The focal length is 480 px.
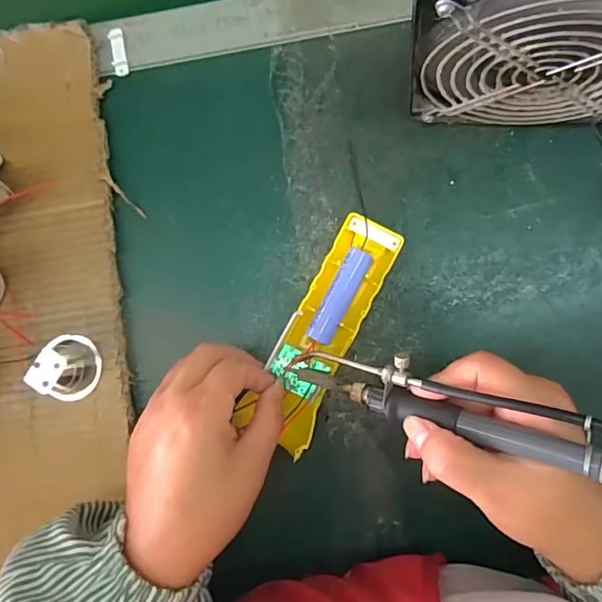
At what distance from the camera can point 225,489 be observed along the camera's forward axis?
10.36 inches

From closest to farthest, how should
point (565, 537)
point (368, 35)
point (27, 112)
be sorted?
point (565, 537), point (368, 35), point (27, 112)

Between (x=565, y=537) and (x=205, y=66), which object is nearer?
(x=565, y=537)

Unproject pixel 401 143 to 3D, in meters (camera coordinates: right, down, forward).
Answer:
(0.073, -0.114, 0.332)

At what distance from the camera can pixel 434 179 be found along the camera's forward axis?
1.075 ft

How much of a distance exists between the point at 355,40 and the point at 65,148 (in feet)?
0.737

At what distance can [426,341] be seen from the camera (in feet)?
1.078

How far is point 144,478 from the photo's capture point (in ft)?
0.870

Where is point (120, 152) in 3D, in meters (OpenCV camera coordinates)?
(-0.133, -0.112, 0.371)

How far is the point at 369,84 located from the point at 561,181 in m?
0.154

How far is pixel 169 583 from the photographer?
250mm

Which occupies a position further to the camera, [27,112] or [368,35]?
[27,112]

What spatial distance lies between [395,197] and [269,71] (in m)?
0.134

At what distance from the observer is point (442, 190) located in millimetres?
327

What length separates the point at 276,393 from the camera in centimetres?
30.4

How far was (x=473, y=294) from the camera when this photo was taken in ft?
1.061

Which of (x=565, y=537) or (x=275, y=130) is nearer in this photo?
(x=565, y=537)

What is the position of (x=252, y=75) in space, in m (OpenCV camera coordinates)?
(-0.035, -0.170, 0.354)

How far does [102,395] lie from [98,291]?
0.073 meters

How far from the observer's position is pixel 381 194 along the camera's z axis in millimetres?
335

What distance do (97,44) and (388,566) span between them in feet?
1.366

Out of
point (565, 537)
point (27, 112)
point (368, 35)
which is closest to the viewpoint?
point (565, 537)

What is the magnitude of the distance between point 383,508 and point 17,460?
259mm
